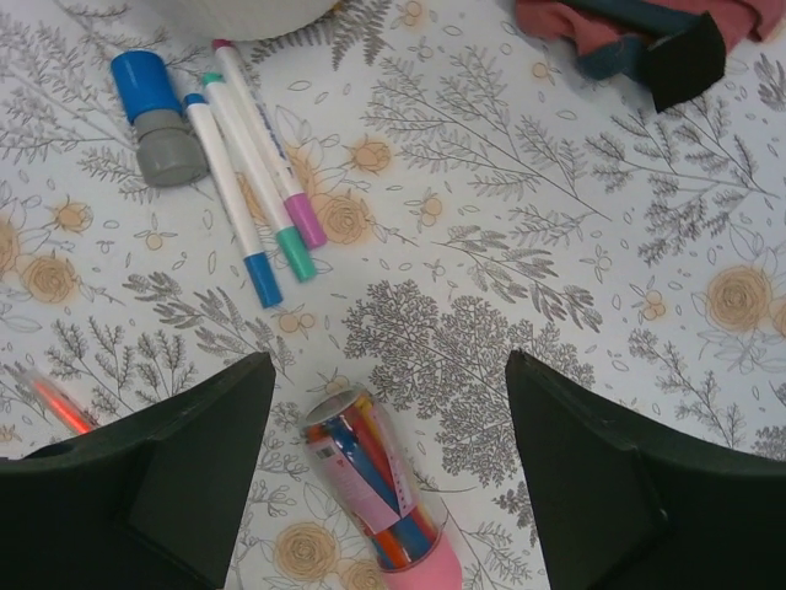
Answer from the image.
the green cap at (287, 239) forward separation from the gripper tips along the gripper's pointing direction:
0.115 m
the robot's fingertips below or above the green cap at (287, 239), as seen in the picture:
below
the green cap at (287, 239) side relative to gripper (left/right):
left
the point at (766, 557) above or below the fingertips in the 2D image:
below
